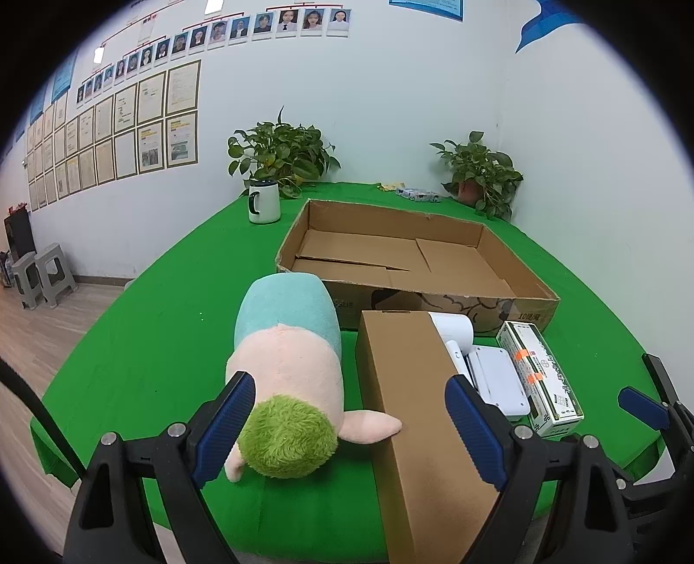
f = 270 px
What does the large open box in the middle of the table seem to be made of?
Corrugated cardboard
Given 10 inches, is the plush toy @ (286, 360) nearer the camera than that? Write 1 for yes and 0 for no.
1
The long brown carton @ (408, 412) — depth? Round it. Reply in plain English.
The camera is 7 inches from the long brown carton @ (408, 412).
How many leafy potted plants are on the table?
There are two leafy plants on the table.
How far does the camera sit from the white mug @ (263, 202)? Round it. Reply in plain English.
Approximately 26 inches.
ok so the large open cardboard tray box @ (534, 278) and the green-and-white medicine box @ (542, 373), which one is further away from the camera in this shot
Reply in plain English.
My answer is the large open cardboard tray box.
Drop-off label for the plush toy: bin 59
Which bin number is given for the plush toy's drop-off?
Bin 59
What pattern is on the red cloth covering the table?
The cloth covering the table is green, not red, and it looks plain.
